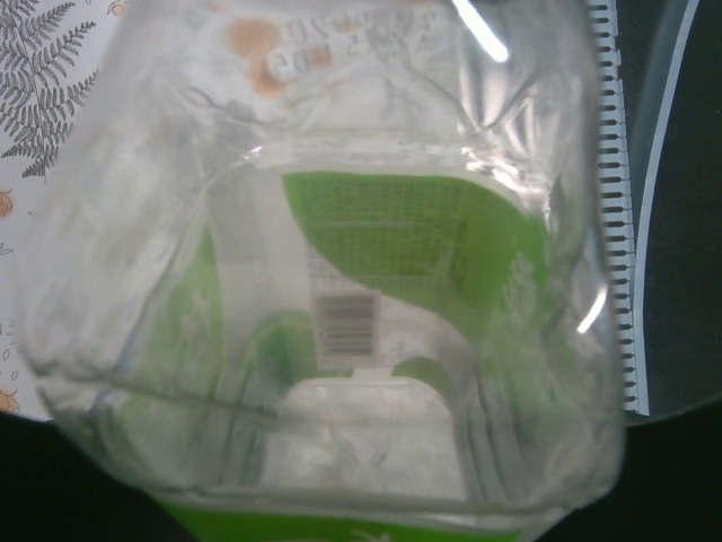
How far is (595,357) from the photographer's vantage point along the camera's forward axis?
1.096 feet

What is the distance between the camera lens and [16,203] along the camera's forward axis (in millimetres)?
307

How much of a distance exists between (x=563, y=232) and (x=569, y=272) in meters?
0.031

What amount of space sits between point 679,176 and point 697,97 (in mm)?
63

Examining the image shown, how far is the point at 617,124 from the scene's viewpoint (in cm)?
33.4

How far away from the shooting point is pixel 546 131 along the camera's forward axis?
1.160 ft

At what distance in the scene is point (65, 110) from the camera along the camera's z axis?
0.310 metres

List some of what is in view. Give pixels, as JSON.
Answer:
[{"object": "green-tinted bottle", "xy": [372, 250]}]

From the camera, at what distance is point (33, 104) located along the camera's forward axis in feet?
1.012

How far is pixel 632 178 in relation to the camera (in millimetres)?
335

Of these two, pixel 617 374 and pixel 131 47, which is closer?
pixel 617 374

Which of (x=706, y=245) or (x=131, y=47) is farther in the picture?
(x=131, y=47)

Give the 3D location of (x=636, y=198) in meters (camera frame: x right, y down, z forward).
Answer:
(0.214, -0.056, 0.334)

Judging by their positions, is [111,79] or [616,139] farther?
[111,79]

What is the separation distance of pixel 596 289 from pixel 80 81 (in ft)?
1.333

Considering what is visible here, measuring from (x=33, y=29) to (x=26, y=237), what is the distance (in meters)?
0.147

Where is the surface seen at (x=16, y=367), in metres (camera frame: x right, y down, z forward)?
(-0.238, 0.067, 0.305)

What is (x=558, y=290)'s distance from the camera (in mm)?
334
